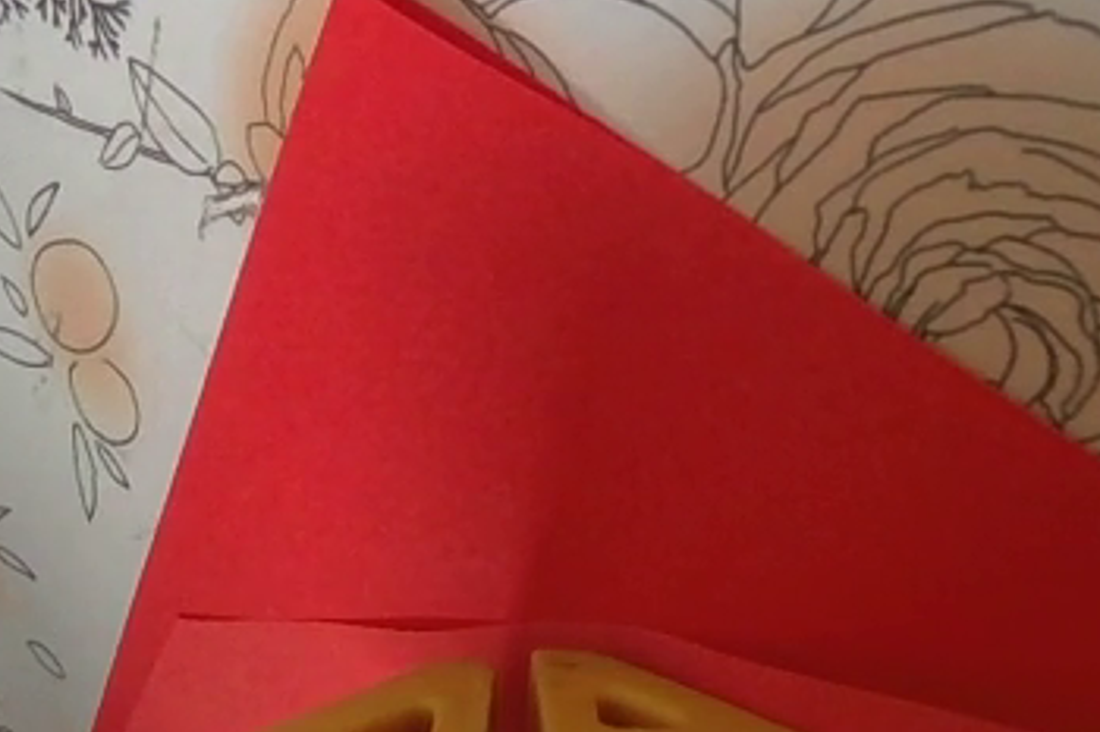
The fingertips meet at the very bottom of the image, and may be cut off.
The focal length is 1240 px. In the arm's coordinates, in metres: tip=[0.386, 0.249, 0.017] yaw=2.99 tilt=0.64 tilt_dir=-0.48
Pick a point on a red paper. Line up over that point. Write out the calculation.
Red paper: at (523, 384)
Spot straight below the gripper: (531, 702)
Offset right in the picture: about 0.001 m
Offset up in the picture: about 0.027 m
Picture right, in the arm's axes = (cos(yaw), sin(yaw)) = (cos(2.99), sin(2.99)) = (-0.989, 0.151)
Picture up, in the arm's axes = (-sin(yaw), cos(yaw)) = (-0.151, -0.989)
Move = offset right * picture right + offset up * picture up = 0.001 * (-0.989, 0.151) + 0.027 * (-0.151, -0.989) = (-0.005, -0.027) m
New position = tip + move = (0.386, 0.249) + (-0.005, -0.027) = (0.381, 0.222) m
Length of the move = sqrt((-0.005)^2 + (-0.027)^2) = 0.027 m
Lined up before the move (within 0.02 m)? 0.027 >= 0.02, so no
